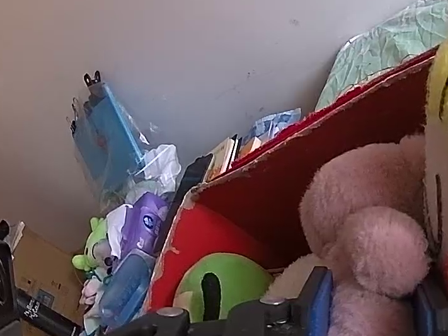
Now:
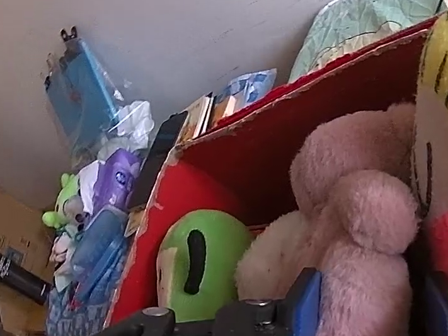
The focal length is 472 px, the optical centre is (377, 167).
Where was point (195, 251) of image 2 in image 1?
[209, 294]
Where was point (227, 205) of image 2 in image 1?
[245, 248]
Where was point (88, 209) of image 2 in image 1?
[116, 253]
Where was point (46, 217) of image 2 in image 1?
[76, 259]
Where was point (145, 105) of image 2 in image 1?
[171, 148]
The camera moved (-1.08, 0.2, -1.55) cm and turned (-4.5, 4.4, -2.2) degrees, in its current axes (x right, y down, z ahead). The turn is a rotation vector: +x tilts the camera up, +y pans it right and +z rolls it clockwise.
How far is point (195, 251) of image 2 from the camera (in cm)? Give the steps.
Match in image 1: (209, 294)
Lens distortion: too large to triangulate
Depth by eye ≈ 23.3 cm
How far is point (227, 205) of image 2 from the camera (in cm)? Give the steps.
Match in image 1: (245, 248)
Lens distortion: too large to triangulate
Depth by eye ≈ 36.9 cm
